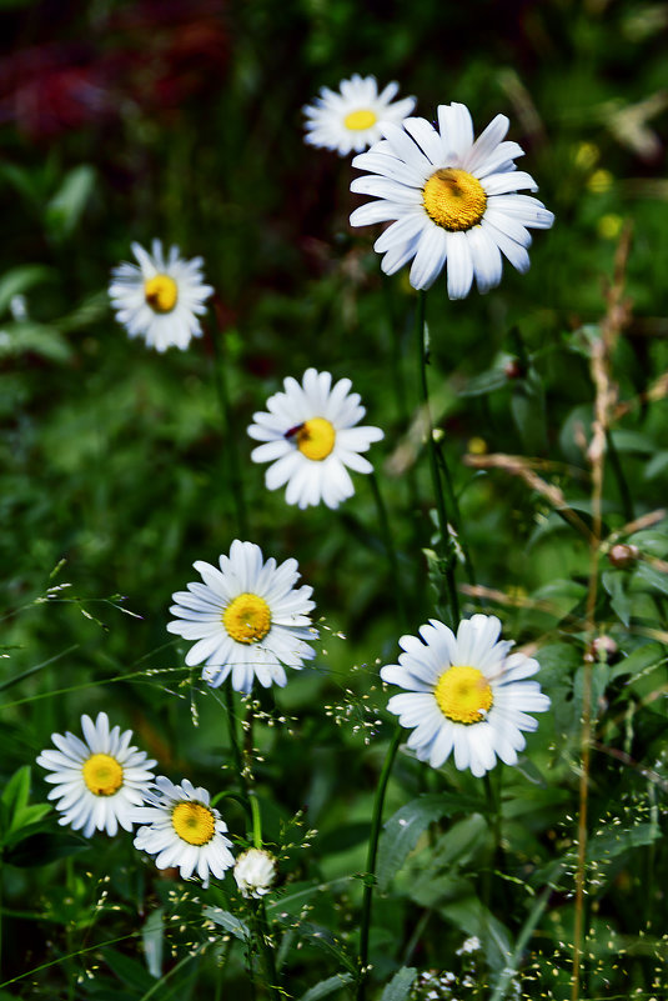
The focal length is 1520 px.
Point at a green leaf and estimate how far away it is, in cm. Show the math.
Location: (415, 826)
Opposite edges: (376, 866), (456, 795)
Size in pixels = sqrt((456 - 376)^2 + (866 - 795)^2) = 107 px
True size ≈ 2.7 cm
Depth = focal length * true size / size in pixels = 1520 * 2.7 / 107 = 38.4 cm
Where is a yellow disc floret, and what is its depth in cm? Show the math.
Location: (455, 199)
Opposite edges: (431, 176), (477, 223)
Size in pixels = sqrt((477 - 431)^2 + (223 - 176)^2) = 66 px
True size ≈ 1.6 cm
Depth = focal length * true size / size in pixels = 1520 * 1.6 / 66 = 36.8 cm
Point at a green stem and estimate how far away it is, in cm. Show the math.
Location: (433, 464)
Opposite edges: (418, 294), (456, 626)
Size in pixels = sqrt((456 - 418)^2 + (626 - 294)^2) = 334 px
True size ≈ 8.5 cm
Depth = focal length * true size / size in pixels = 1520 * 8.5 / 334 = 38.7 cm
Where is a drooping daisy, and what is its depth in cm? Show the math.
Location: (450, 201)
Opposite edges: (380, 141), (527, 269)
Size in pixels = sqrt((527 - 380)^2 + (269 - 141)^2) = 195 px
True size ≈ 4.7 cm
Depth = focal length * true size / size in pixels = 1520 * 4.7 / 195 = 36.6 cm
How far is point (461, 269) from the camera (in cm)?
36.0
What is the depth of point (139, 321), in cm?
47.8
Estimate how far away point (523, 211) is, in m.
0.363
